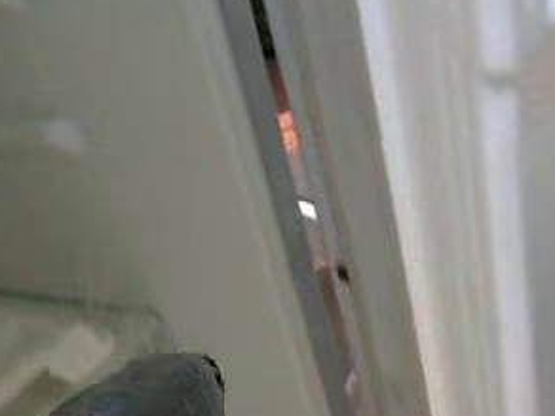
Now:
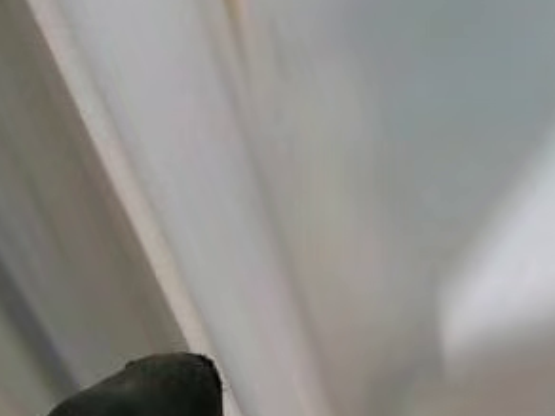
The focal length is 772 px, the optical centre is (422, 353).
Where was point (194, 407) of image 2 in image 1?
on the gripper
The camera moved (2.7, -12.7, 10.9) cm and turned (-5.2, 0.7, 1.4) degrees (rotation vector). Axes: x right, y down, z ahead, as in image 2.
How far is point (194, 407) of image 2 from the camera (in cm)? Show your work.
Same point in image 1: it moves with the camera, so can't triangulate
Depth by eye ≈ 9.2 cm
